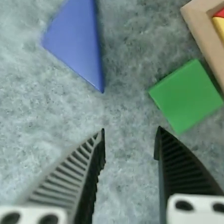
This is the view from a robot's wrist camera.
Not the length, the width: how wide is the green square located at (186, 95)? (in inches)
1.6 in
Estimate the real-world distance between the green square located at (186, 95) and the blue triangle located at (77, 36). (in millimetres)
75 mm
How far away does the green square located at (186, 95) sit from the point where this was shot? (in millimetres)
140 mm
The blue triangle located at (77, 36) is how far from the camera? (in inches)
5.1 in
